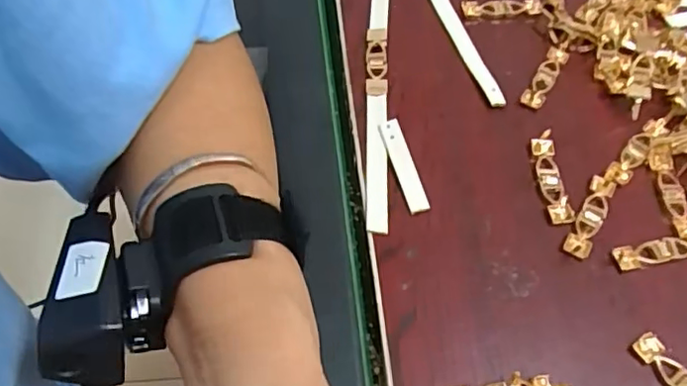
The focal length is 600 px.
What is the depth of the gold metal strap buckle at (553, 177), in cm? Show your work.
Edges: (537, 136), (563, 225)
Physical size ~ 4.7 cm
Size in pixels = sqrt((563 - 537)**2 + (225 - 136)**2) = 93 px
Distance = focal length * physical size / size in pixels = 600 * 4.7 / 93 = 30.3 cm
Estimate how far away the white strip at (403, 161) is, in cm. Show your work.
Edges: (386, 121), (421, 212)
Physical size ~ 5.0 cm
Size in pixels = sqrt((421 - 386)**2 + (212 - 121)**2) = 97 px
Distance = focal length * physical size / size in pixels = 600 * 5.0 / 97 = 30.9 cm
